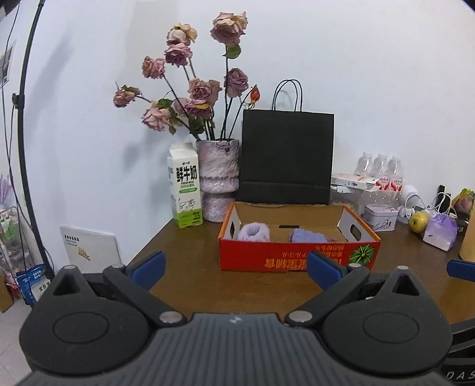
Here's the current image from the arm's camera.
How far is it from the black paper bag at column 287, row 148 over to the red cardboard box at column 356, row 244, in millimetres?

Close to 315 mm.

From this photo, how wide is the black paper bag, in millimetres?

I'd say 250 mm.

